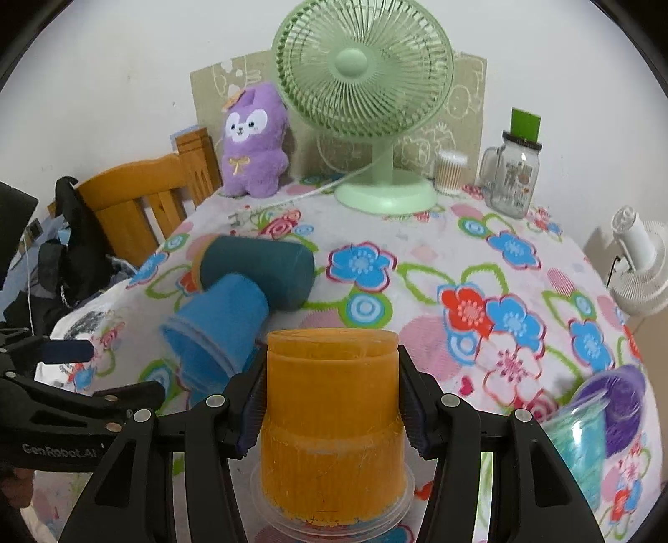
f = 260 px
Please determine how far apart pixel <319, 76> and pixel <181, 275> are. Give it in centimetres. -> 29.3
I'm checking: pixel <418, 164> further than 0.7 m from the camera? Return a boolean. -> False
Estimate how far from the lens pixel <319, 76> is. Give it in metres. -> 0.216
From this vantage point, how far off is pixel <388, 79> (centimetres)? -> 20.1
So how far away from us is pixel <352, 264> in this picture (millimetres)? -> 281
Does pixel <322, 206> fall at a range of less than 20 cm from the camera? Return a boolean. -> False
